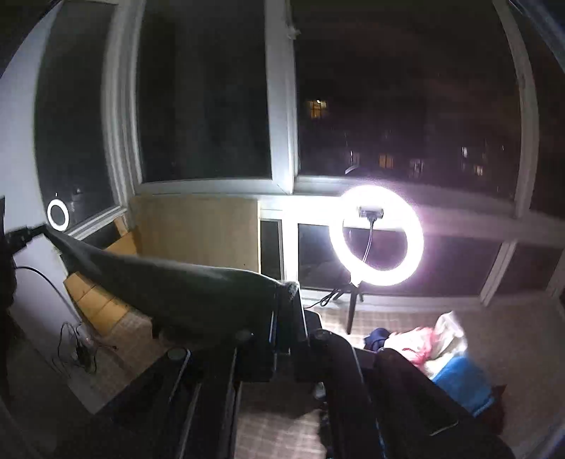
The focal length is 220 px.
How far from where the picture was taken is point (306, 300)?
2.668 feet

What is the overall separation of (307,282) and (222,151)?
0.541 m

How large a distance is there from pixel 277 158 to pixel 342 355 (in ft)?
1.852

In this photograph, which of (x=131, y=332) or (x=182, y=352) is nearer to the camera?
(x=182, y=352)

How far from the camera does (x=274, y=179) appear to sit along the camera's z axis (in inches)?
23.53

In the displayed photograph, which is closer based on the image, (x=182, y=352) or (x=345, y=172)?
(x=182, y=352)

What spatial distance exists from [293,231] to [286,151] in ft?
0.770

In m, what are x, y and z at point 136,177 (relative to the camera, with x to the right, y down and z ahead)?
(-0.598, -0.238, 0.729)

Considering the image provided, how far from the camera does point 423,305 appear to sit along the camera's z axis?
716 millimetres

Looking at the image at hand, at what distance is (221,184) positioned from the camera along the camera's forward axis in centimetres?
64.8

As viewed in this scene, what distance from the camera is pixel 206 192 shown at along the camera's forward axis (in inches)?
26.47

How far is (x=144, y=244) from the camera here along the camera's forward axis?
0.770 meters

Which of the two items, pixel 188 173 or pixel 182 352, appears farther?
pixel 188 173

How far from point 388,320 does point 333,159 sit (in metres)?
0.618

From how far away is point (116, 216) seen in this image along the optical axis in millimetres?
741

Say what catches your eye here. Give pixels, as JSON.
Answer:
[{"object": "table", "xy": [494, 328]}]

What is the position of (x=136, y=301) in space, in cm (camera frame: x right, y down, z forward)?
(-11.6, 5.3, 14.0)

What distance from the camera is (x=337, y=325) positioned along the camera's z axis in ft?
2.318
